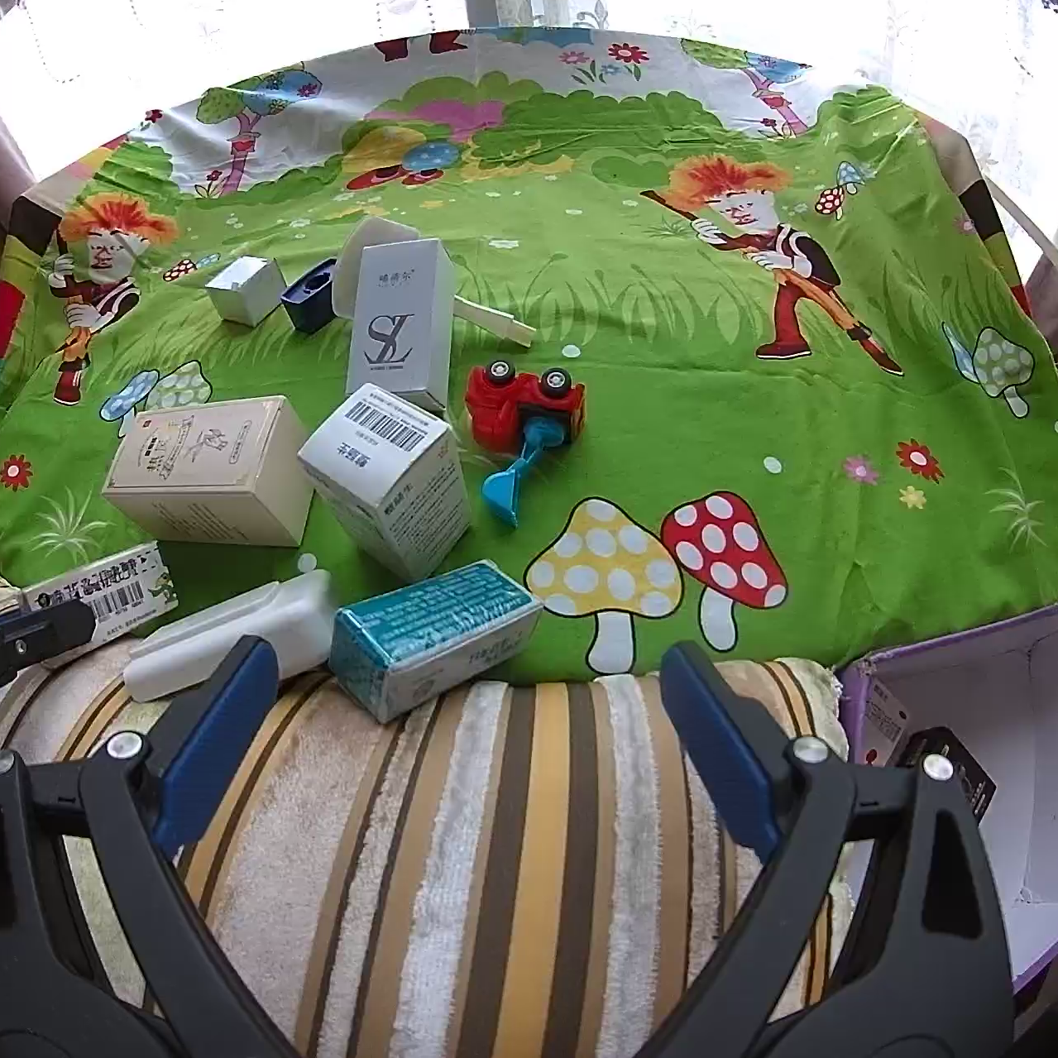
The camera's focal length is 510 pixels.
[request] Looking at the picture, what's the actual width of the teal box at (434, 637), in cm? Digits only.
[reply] 3.6
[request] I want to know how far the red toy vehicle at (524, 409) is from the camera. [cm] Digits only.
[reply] 22.0
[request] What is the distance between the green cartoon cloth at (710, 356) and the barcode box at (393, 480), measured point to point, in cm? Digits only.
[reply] 20.3
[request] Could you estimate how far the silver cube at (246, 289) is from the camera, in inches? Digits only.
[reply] 11.9
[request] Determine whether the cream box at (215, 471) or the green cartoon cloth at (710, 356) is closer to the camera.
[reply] cream box
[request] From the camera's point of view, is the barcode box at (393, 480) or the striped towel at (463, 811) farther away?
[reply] barcode box
